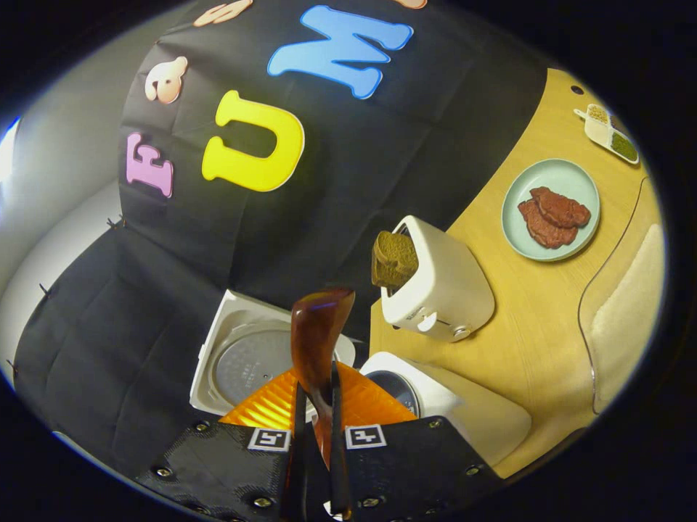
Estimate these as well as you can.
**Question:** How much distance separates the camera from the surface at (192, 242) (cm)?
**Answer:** 77.2 cm.

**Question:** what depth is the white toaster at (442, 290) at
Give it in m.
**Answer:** 0.281 m.

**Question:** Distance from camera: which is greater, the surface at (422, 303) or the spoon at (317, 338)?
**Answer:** The surface at (422, 303).

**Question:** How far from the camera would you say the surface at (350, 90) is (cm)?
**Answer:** 40.7 cm.

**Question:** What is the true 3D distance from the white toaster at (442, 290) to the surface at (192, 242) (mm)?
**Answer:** 898 mm.

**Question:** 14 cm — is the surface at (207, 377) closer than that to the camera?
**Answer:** No.

